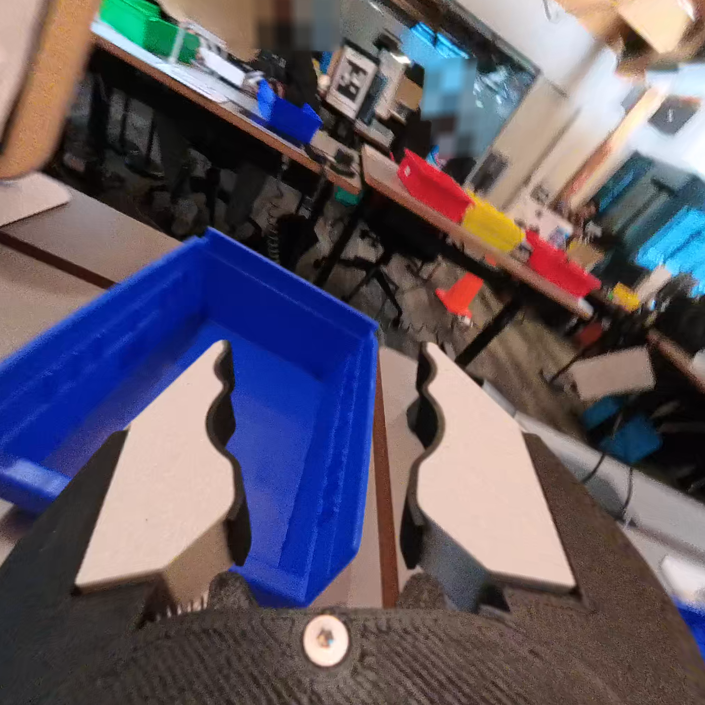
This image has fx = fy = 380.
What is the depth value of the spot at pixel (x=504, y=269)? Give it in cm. Somewhere near 186.9cm.
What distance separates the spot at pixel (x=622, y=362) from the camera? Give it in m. Looks like 2.785m.
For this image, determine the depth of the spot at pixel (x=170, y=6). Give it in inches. That's 51.0in.
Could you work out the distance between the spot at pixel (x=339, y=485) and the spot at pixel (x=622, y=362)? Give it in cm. Roughly 312.1cm in a straight line.
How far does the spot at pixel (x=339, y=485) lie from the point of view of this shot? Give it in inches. It's roughly 10.7in from the lens.
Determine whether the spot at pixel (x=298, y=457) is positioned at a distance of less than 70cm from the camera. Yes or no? yes
